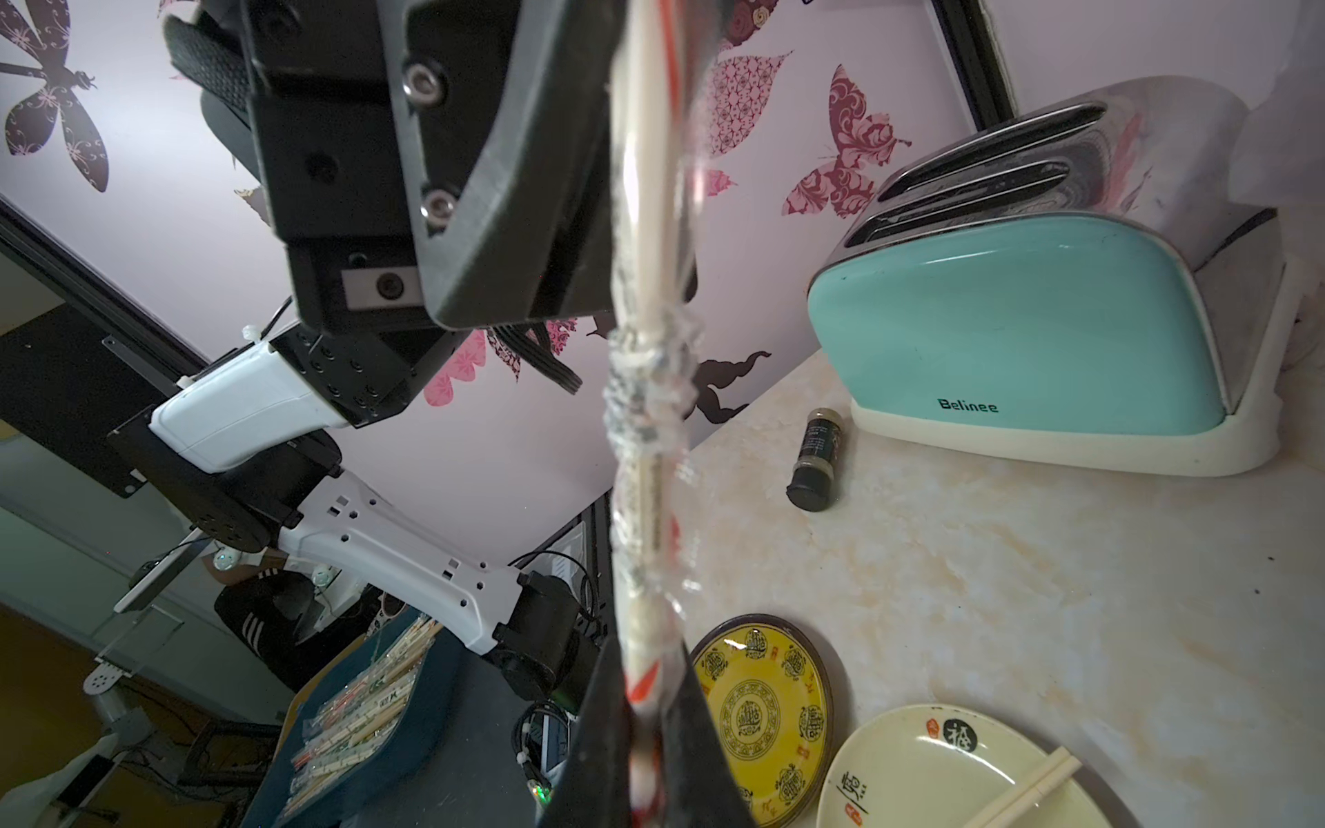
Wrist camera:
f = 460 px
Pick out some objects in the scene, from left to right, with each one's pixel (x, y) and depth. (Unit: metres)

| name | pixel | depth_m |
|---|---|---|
| blue plastic bin | [422, 721] | 0.597 |
| yellow patterned plate | [766, 688] | 0.385 |
| black spice bottle | [809, 488] | 0.465 |
| cream plate | [928, 766] | 0.287 |
| wooden chopstick | [1058, 767] | 0.243 |
| turquoise toaster | [1078, 281] | 0.265 |

